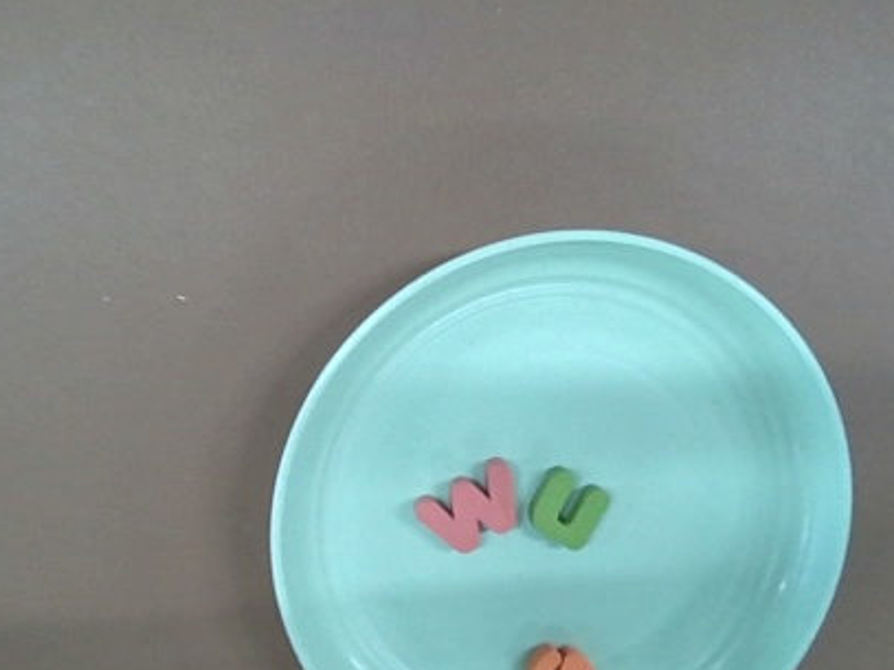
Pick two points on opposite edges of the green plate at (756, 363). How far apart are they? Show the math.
Real size ≈ 19.8 cm
Edges: (288, 637), (833, 393)
Apparent size = sqrt((833 - 288)^2 + (637 - 393)^2) = 597 px
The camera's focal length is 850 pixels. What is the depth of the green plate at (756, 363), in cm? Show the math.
Distance = focal length * real size / apparent size = 850 * 19.8 / 597 = 28.2 cm
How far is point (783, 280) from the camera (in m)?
0.30
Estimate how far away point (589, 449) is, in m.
0.30
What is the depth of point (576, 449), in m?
0.30
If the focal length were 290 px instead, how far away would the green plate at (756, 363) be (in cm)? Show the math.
Distance = focal length * real size / apparent size = 290 * 19.8 / 597 = 9.6 cm
